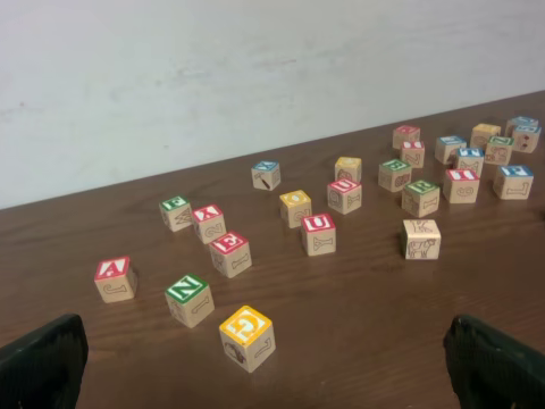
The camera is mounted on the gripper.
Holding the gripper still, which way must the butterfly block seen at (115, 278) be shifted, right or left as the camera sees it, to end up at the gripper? right
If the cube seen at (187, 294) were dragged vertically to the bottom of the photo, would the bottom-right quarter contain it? no
